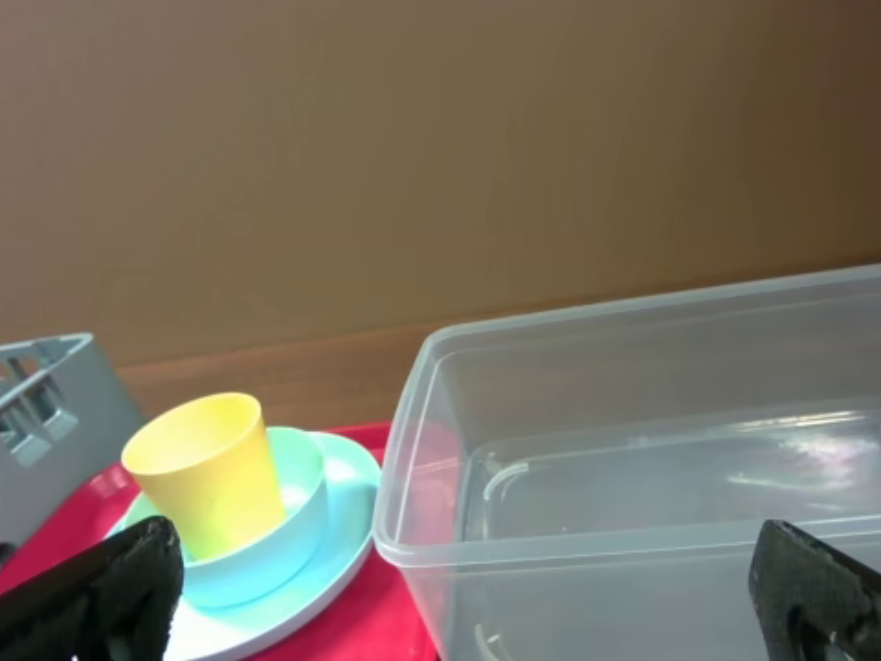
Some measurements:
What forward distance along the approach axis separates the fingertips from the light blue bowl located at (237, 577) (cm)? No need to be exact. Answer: 16 cm
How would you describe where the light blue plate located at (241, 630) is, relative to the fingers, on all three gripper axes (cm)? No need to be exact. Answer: left 12 cm, down 20 cm, forward 14 cm
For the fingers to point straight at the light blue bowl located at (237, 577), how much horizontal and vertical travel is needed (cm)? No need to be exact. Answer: left 12 cm, down 18 cm
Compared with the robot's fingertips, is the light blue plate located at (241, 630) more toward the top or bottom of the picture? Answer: bottom
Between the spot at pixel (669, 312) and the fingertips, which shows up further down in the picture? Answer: the fingertips
